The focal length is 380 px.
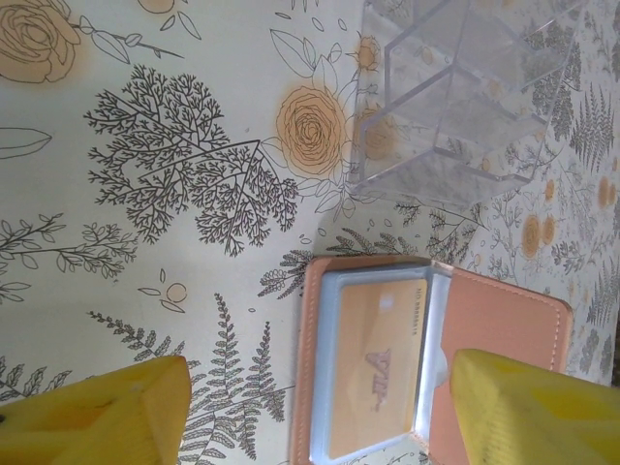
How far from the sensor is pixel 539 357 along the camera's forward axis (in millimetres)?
168

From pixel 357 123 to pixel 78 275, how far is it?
137 mm

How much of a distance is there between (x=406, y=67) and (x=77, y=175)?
172 mm

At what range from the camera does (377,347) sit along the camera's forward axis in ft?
0.616

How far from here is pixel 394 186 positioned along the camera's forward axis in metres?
0.195

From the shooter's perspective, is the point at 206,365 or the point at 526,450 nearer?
the point at 526,450

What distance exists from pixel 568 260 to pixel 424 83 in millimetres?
347

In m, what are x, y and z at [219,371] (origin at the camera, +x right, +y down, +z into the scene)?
(-0.038, 0.056, 0.152)

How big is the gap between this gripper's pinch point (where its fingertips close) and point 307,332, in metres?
0.081

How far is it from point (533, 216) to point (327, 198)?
24.7 centimetres

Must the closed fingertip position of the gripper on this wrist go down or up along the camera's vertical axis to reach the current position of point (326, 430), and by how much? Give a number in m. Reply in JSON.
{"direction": "down", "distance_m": 0.057}

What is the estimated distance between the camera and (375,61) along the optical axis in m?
0.194

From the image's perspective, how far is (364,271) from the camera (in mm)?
182

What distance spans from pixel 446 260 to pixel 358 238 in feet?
0.281

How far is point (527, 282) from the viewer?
34.0 centimetres

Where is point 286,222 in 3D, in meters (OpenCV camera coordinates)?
(-0.012, -0.005, 0.167)

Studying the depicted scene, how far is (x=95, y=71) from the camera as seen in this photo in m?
0.117

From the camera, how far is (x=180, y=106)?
134 mm

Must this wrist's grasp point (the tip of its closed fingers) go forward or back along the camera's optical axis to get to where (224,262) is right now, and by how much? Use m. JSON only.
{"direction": "forward", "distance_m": 0.056}

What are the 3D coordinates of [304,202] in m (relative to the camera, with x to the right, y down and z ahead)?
(-0.004, -0.014, 0.172)

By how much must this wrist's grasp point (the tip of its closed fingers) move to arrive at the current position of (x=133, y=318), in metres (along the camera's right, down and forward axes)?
(-0.064, -0.005, 0.036)

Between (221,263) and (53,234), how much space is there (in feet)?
0.185

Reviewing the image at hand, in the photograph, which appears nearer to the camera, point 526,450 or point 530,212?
point 526,450

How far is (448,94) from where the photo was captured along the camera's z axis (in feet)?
0.516

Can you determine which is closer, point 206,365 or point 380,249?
point 206,365

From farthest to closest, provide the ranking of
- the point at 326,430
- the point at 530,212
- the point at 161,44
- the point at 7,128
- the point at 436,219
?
the point at 530,212 → the point at 436,219 → the point at 326,430 → the point at 161,44 → the point at 7,128

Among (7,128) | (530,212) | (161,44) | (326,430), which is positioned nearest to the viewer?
(7,128)
